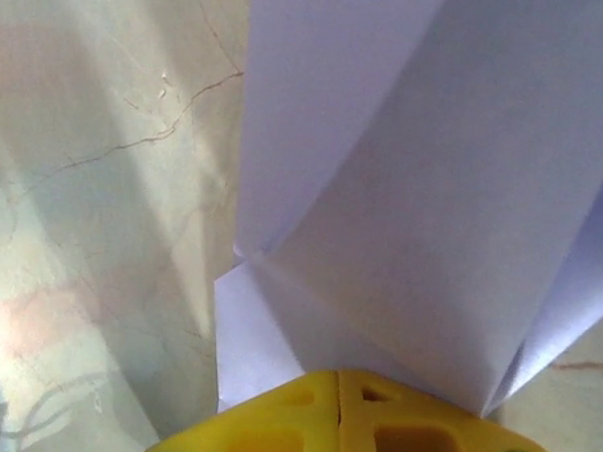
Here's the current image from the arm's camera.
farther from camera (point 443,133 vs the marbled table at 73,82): the marbled table at 73,82
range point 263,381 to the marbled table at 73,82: 9.7 cm
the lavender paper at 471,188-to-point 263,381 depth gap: 4.0 cm
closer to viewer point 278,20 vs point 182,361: point 278,20
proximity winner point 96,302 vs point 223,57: point 223,57
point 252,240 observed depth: 10.3 cm
